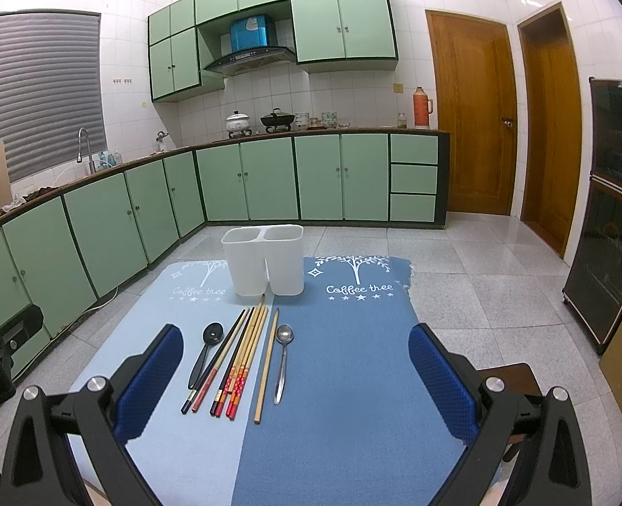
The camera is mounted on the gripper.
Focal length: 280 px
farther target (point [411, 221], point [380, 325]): point [411, 221]
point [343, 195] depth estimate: 2.13 metres
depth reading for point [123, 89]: 1.76 metres
